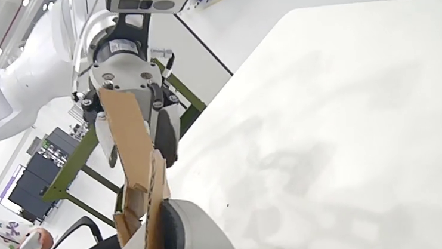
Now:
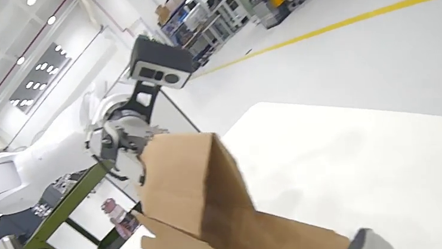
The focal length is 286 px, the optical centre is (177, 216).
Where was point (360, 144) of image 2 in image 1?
[428, 41]
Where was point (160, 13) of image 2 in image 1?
out of view
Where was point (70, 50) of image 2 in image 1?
out of view
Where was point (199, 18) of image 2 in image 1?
out of view
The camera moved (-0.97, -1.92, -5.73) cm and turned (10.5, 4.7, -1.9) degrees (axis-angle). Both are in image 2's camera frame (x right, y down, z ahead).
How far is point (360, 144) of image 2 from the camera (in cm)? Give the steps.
Same point in image 1: (428, 41)
Lens distortion: too large to triangulate
Depth: about 36.0 cm
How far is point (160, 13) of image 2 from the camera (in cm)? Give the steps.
Same point in image 1: out of view, so can't triangulate
Depth: about 389.5 cm
